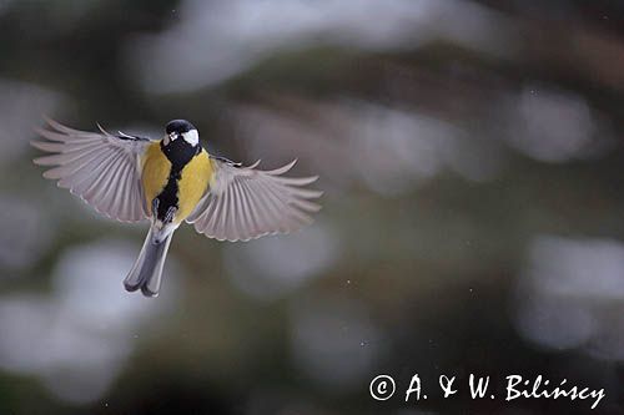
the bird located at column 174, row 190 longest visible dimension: 8.3 inches
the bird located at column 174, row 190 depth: 41.0 inches
